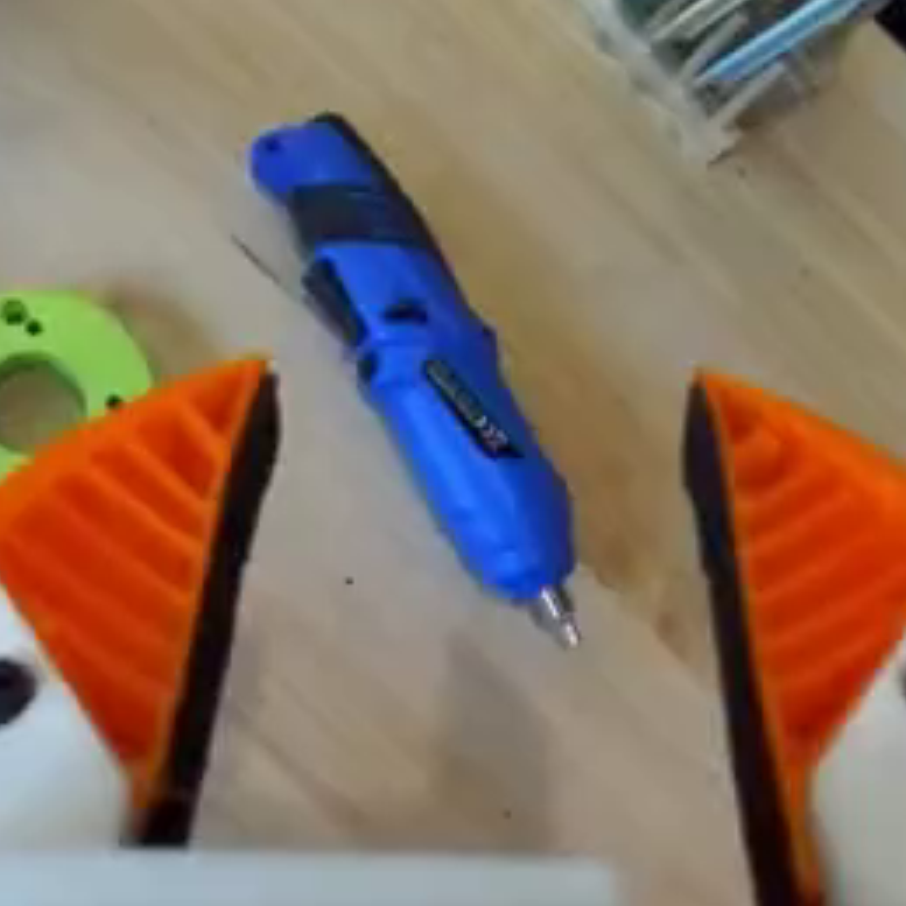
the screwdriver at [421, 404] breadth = 5.1cm.
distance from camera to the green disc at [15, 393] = 47.0cm.
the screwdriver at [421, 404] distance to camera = 46.9cm.
